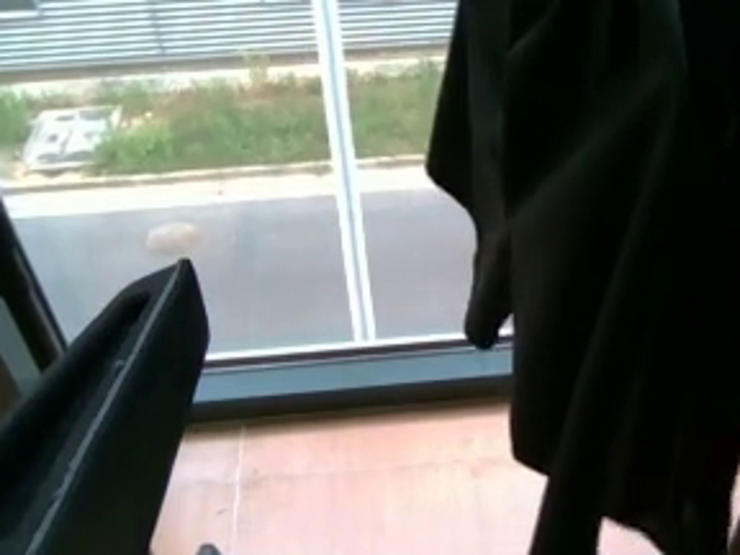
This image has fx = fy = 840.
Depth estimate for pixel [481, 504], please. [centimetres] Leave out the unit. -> 139.0
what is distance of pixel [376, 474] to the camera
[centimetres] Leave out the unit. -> 146.0
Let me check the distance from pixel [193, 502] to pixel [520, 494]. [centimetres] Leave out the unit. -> 55.9
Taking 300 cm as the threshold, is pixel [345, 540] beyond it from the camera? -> No.
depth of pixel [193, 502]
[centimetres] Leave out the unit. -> 144.3
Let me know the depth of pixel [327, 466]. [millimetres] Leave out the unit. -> 1478
